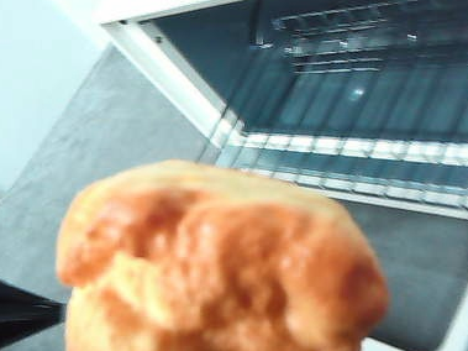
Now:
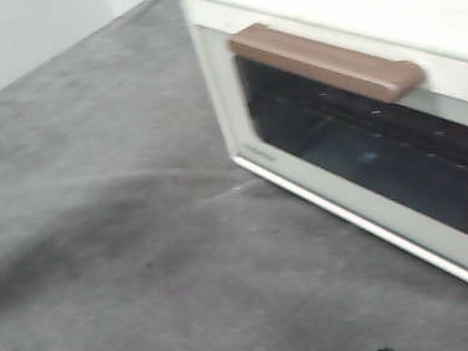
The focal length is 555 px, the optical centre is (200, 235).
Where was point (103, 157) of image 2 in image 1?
hidden
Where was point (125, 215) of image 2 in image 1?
hidden
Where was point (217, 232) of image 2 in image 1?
hidden
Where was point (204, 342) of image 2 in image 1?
hidden
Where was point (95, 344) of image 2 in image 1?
out of view
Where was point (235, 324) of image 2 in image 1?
hidden
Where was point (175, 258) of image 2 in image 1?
hidden
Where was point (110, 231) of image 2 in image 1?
hidden
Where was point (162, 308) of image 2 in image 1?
hidden
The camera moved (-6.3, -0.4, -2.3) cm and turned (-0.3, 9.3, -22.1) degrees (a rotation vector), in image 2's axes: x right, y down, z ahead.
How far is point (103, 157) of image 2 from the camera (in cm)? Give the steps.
In image 1: hidden, so can't triangulate
Depth ≈ 65.2 cm
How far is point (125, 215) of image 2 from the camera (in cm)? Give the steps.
In image 1: hidden, so can't triangulate
Depth ≈ 57.0 cm
